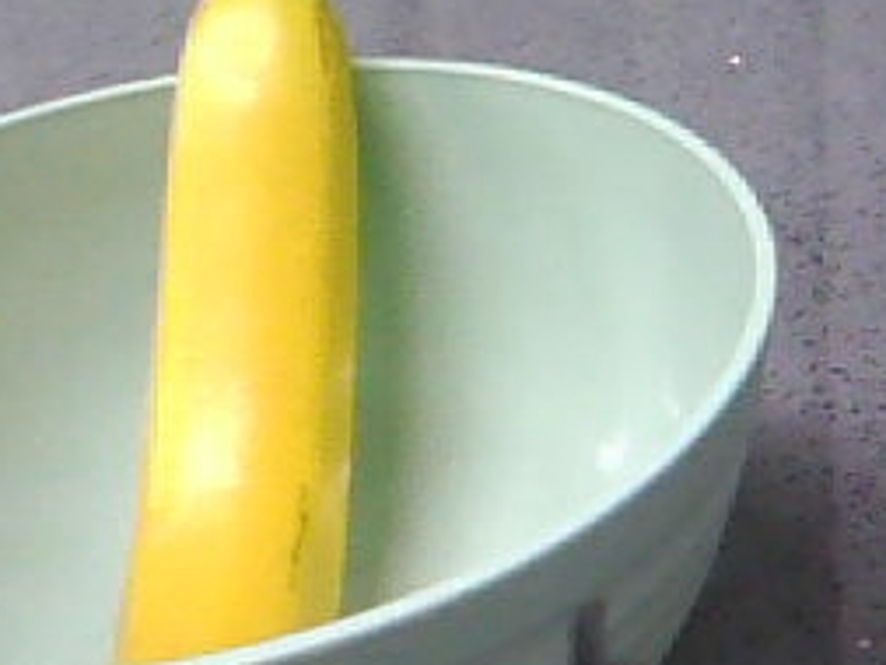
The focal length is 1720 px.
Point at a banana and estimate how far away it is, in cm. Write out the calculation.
Location: (246, 467)
Opposite edges: (157, 300), (356, 321)
Span in the image = √((356 - 157)² + (321 - 300)²) = 200 px
Real span ≈ 3.8 cm
Distance from the camera = focal length × real span / span in the image = 1720 × 3.8 / 200 = 32.7 cm
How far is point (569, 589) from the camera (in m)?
0.24
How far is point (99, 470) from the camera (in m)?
0.38
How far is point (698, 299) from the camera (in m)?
0.32
